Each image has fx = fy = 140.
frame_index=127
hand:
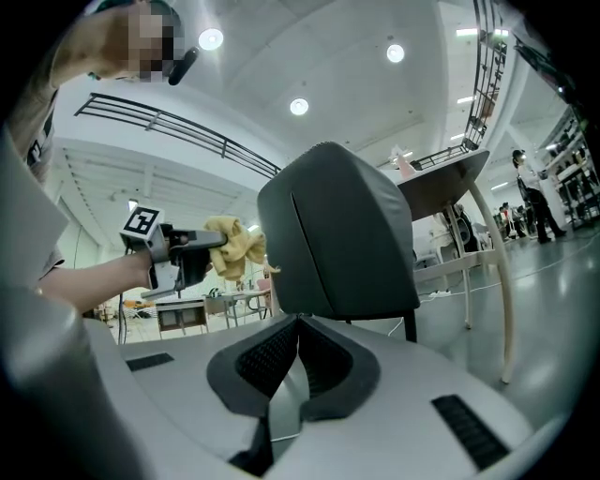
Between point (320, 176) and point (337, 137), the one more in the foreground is point (320, 176).
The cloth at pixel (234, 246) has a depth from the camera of 268 mm.
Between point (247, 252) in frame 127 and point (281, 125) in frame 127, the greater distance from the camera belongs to point (281, 125) in frame 127.
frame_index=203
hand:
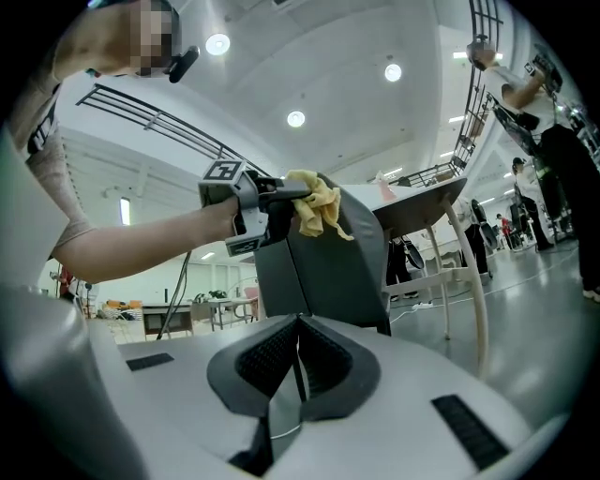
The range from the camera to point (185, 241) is 190 mm.
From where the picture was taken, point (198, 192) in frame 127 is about 2609 mm away.
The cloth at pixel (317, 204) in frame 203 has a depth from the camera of 249 mm.
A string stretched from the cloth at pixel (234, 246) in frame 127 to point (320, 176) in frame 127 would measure 236 mm.
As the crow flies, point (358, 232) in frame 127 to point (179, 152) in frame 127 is 2810 mm.
